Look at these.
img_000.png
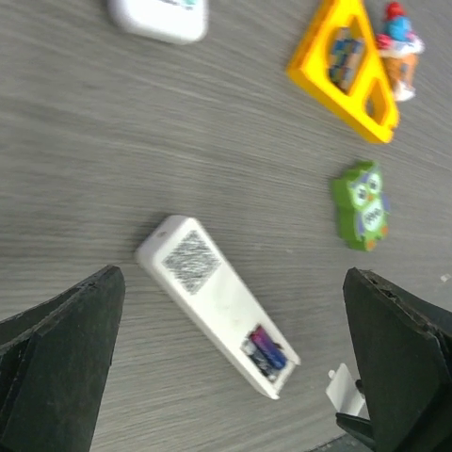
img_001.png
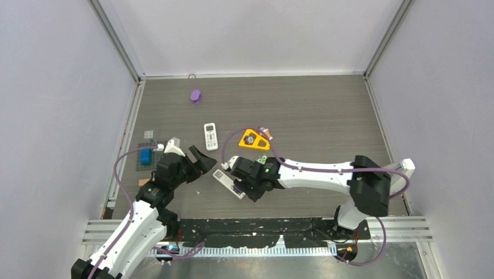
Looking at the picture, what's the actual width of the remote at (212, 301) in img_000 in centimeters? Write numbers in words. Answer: Four centimetres.
